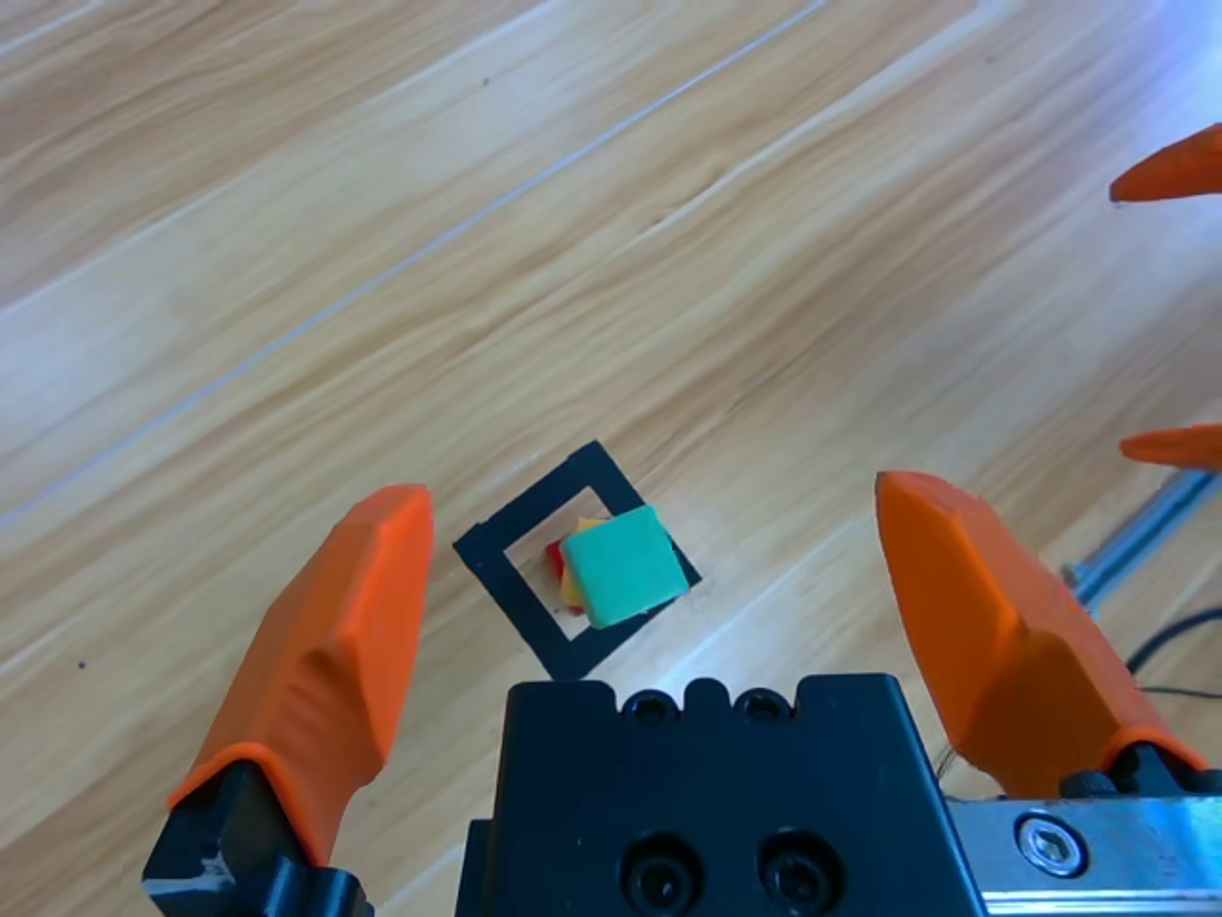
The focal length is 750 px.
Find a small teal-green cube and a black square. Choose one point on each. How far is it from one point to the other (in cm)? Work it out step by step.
Small teal-green cube: pixel (625, 568), depth ~ 31.0 cm
Black square: pixel (566, 658), depth ~ 41.7 cm
Offset in the image plane ~ 7.2 cm
Depth offset = 41.7 - 31.0 = 10.7 cm
Straight-line distance = sqrt(offset in the image plane**2 + depth offset**2) = sqrt(7.2**2 + 10.7**2) = 12.9 cm
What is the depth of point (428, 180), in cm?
45.9
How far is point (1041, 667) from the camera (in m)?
0.092
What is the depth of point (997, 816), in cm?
7.2
